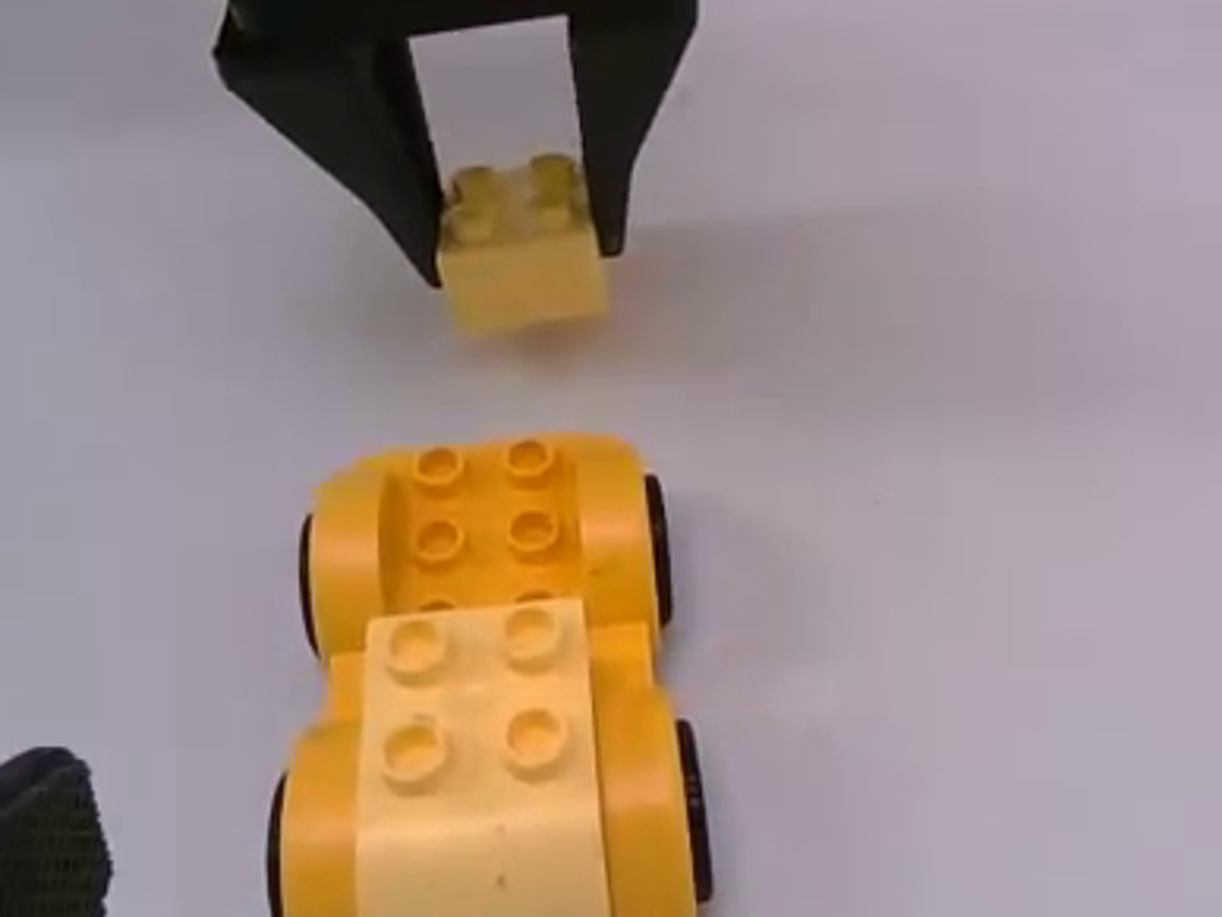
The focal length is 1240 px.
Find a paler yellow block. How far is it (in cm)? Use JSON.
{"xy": [489, 865], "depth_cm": 16.0}
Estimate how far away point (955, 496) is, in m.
0.24
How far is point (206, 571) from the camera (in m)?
0.23
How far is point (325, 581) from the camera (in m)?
0.20
